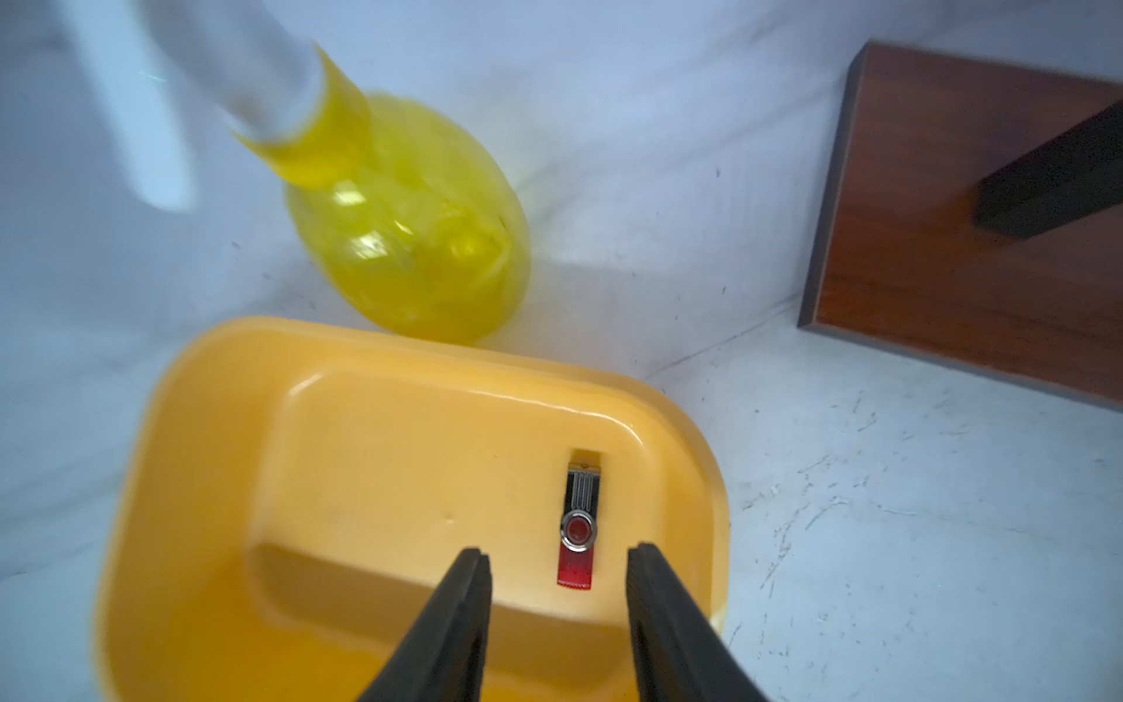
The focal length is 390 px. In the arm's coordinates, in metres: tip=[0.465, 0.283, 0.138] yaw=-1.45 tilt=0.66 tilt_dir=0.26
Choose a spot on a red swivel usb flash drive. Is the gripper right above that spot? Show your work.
Red swivel usb flash drive: at (579, 526)
Spot straight below the gripper: (580, 494)
Offset right in the image ≈ 0.000 m
Offset up in the image ≈ -0.014 m
Image right, in the arm's axes = (cos(yaw), sin(yaw)) = (cos(-1.45), sin(-1.45)) = (0.121, -0.993)
Image up, in the arm's axes = (-sin(yaw), cos(yaw)) = (0.993, 0.121)
Move = offset right * image right + offset up * image up = 0.000 * (0.121, -0.993) + (-0.014) * (0.993, 0.121) = (-0.014, -0.002) m
Goal = tip + move = (0.465, 0.283) + (-0.014, -0.002) = (0.451, 0.281) m
Distance to move = sqrt((-0.014)^2 + (-0.002)^2) = 0.014 m
Lined up (within 0.02 m)? 0.014 < 0.02, so yes
